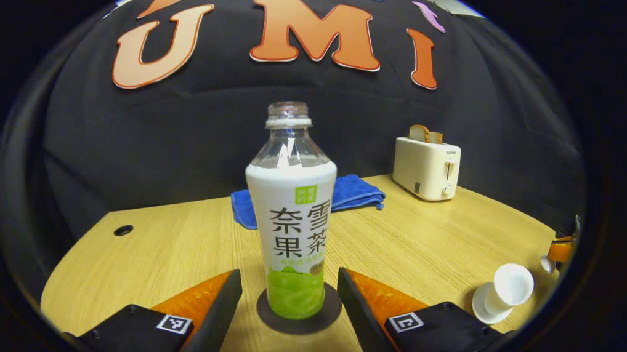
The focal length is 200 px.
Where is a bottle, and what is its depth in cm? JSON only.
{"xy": [291, 170], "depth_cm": 10.5}
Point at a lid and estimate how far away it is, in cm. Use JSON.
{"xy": [288, 112], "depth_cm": 11.0}
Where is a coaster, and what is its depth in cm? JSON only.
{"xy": [318, 322], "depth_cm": 16.1}
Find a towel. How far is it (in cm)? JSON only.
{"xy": [356, 193], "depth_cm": 45.2}
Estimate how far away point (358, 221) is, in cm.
38.2
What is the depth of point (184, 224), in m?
0.394
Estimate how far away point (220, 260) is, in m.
0.281
